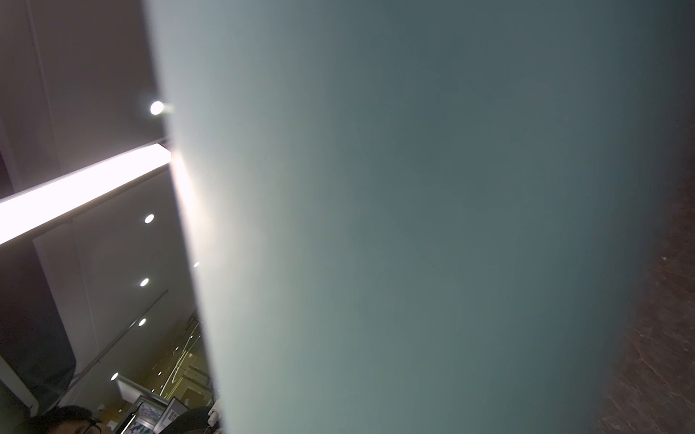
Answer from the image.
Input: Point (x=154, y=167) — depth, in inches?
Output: 23.6 inches
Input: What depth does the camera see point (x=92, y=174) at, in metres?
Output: 0.514 metres
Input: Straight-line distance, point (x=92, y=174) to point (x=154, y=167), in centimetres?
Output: 11.1 centimetres
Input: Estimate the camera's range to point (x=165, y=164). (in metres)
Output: 0.624 metres
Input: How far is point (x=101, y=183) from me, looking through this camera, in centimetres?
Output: 51.3 centimetres
